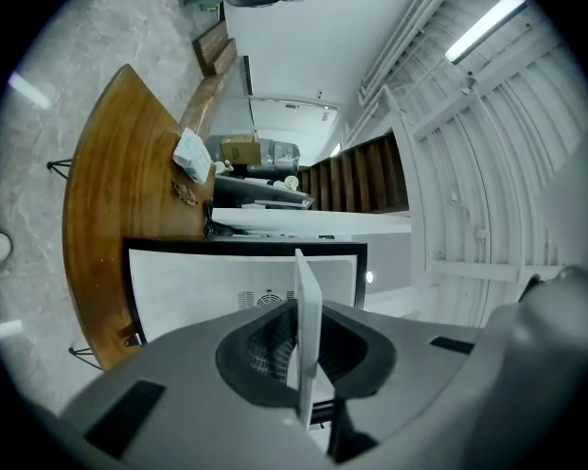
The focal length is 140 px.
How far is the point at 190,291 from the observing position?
0.380m

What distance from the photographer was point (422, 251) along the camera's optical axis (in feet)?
4.322

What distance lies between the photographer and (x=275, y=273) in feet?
1.420

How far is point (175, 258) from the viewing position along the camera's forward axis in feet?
0.647

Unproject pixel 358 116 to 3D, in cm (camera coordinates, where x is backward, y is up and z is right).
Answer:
(-224.4, 240.1, 129.3)

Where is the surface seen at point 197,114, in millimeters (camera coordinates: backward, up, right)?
(-1000, 1175, -959)

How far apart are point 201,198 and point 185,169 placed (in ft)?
0.549

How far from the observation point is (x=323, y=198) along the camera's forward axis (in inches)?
109.21

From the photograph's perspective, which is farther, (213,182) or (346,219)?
(346,219)

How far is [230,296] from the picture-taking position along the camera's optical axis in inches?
16.29

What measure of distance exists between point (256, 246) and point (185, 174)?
437 mm

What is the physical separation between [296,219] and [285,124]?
313.4cm

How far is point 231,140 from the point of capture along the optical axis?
4.921 feet

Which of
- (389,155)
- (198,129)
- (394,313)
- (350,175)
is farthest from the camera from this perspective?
(350,175)

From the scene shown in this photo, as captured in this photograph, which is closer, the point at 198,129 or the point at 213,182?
the point at 213,182

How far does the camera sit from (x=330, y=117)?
109.14 inches

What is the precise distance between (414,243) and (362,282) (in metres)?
1.805
